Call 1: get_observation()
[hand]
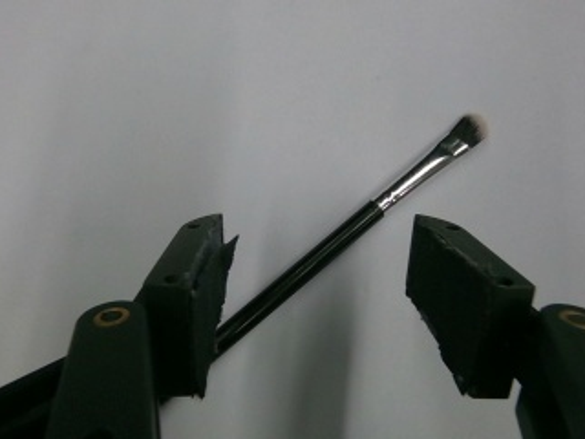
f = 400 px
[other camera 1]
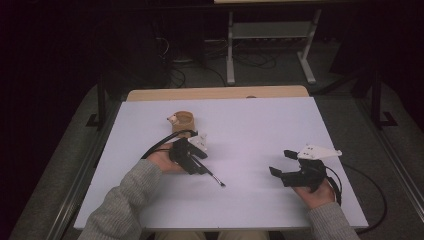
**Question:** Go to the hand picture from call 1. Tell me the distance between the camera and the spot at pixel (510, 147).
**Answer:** approximately 14.9 cm

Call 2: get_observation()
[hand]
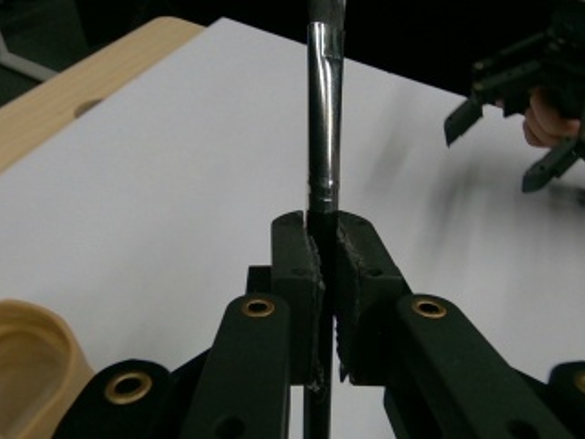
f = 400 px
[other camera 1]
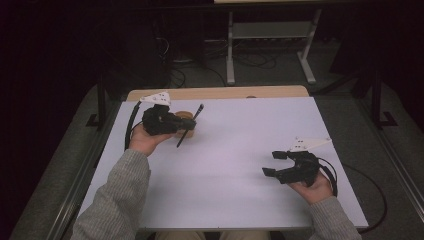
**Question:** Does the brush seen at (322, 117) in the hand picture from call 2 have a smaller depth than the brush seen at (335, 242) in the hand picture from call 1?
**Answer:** yes

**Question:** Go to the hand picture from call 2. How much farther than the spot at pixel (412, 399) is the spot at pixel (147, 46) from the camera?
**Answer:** approximately 45.9 cm

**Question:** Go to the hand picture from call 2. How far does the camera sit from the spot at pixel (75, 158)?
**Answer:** approximately 35.0 cm

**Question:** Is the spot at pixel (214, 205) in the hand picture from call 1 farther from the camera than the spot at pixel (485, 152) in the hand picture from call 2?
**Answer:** no

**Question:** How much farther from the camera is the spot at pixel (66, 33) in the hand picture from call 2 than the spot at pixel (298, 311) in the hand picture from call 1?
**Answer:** 167.6 cm

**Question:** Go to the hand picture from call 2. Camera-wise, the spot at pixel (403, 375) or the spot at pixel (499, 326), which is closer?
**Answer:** the spot at pixel (403, 375)

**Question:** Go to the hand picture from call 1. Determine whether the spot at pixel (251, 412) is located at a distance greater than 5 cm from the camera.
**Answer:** yes

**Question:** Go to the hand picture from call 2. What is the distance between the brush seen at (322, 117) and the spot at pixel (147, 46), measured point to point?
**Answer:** approximately 52.6 cm

